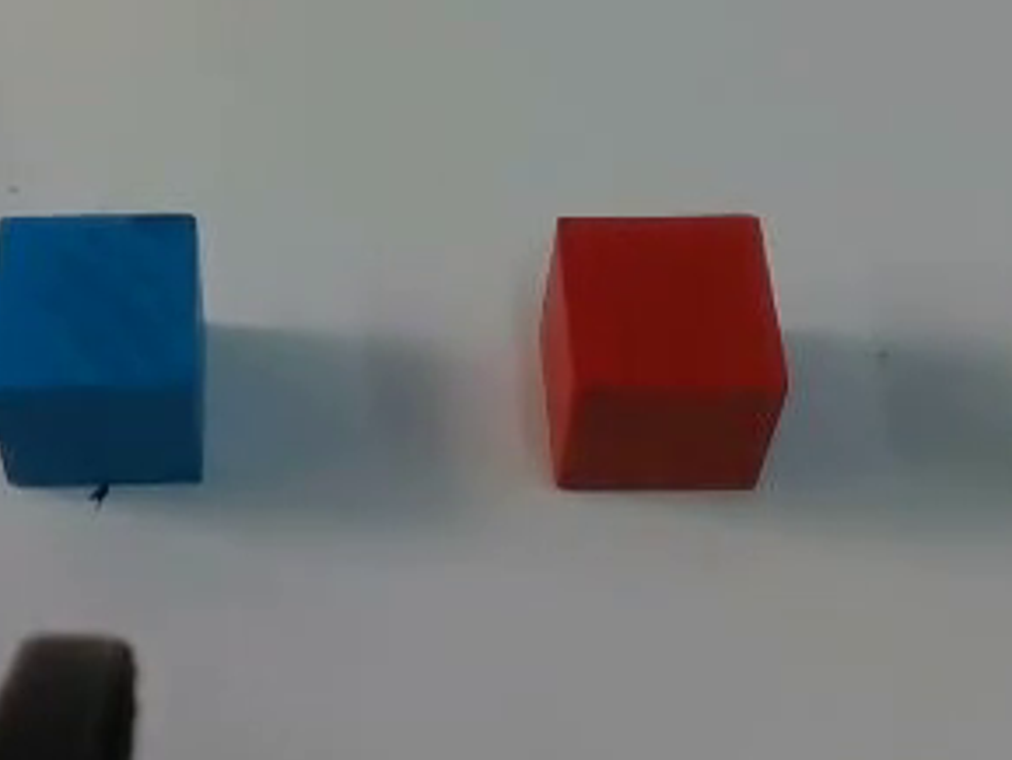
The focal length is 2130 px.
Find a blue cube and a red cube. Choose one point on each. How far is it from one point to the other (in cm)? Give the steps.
Blue cube: pixel (99, 316), depth ≈ 49.9 cm
Red cube: pixel (660, 327), depth ≈ 49.0 cm
Difference in the image plane ≈ 12.9 cm
Depth difference = 49.9 - 49.0 = 0.9 cm
Straight-line distance = sqrt(difference in the image plane^2 + depth difference^2) = sqrt(12.9^2 + 0.9^2) = 12.9 cm
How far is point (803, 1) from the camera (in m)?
0.61
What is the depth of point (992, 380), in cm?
53.7
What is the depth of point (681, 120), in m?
0.59
